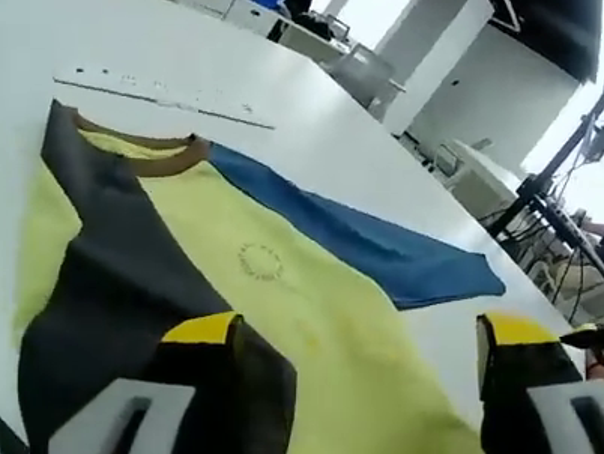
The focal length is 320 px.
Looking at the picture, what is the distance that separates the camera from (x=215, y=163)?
0.868ft

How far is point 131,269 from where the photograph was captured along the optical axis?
0.463 feet

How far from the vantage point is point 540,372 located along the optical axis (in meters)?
0.06

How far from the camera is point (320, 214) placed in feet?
0.98

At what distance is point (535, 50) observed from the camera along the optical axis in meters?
3.23

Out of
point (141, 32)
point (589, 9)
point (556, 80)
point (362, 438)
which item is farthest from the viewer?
point (556, 80)

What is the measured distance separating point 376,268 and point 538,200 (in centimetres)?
65.6

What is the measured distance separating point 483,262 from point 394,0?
5647 mm

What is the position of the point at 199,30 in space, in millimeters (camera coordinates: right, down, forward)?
(-245, -411, 570)

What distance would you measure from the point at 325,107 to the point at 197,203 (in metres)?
0.47

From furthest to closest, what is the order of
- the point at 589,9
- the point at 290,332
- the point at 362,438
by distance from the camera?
the point at 589,9 → the point at 290,332 → the point at 362,438

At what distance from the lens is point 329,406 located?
0.15 m

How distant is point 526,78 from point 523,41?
666 mm

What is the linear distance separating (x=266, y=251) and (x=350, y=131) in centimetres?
42.6

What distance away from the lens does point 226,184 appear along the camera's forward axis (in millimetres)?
259

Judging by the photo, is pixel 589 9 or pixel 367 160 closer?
pixel 367 160

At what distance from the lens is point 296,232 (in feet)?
0.87

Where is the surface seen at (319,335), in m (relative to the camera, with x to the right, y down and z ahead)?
(0.009, 0.069, 0.192)

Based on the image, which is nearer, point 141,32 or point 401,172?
point 141,32

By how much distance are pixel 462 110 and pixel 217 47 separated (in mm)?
4713

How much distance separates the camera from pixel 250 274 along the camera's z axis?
20.8cm

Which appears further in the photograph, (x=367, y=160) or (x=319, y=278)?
(x=367, y=160)

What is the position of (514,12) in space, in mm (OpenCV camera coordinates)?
(2863, -2938, 2889)
